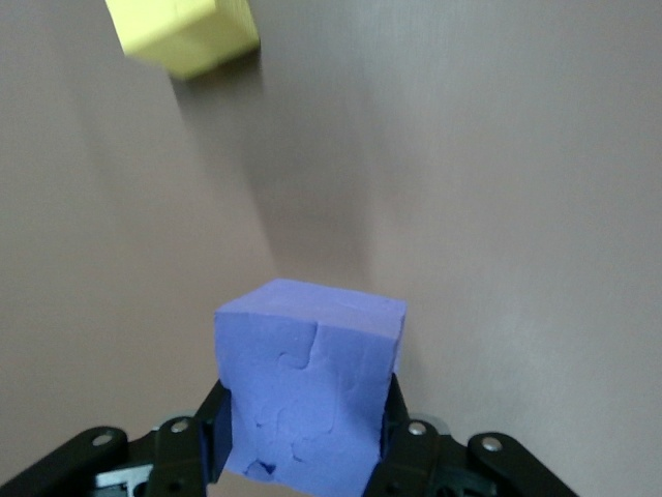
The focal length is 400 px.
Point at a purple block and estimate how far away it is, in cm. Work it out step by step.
Location: (306, 351)
Edges: (219, 373), (383, 401)
Size in pixels = sqrt((383 - 219)**2 + (401 - 373)**2) = 166 px
Physical size ~ 5.8 cm
Depth = focal length * physical size / size in pixels = 400 * 5.8 / 166 = 14.0 cm
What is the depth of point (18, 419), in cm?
36.6
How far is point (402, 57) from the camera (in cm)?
24.9
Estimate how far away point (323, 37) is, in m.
0.257
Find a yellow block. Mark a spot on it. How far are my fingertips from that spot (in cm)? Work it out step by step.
Where the fingertips would meet: pixel (309, 404), depth ~ 16.4 cm
Yellow block: pixel (187, 36), depth ~ 22.6 cm
Forward = object depth - fingertip depth = 22.6 - 16.4 = 6.2 cm
Right of the fingertips ~ -7.3 cm
Down from the fingertips ~ -18.5 cm
Straight-line distance = sqrt(forward**2 + right**2 + down**2) = sqrt(6.2**2 + (-7.3)**2 + (-18.5)**2) = 20.8 cm
